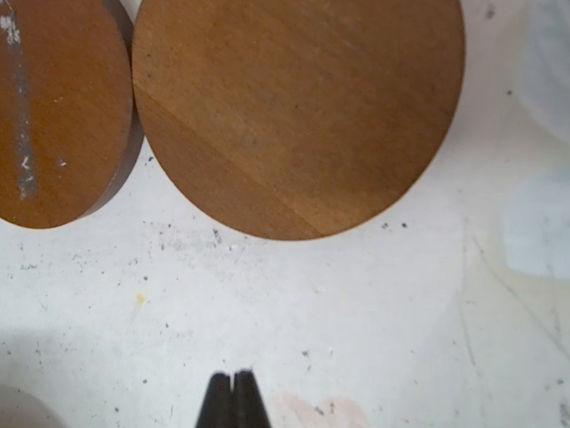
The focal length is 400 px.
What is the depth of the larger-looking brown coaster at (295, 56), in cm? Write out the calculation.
Real size ~ 10.8 cm
Opposite edges: (133, 56), (465, 56)
Size in pixels = 465 - 133 = 332 px
Distance from the camera = focal length * real size / size in pixels = 400 * 10.8 / 332 = 13.0 cm
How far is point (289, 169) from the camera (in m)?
0.135
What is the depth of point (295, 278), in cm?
15.1
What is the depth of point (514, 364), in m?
0.129
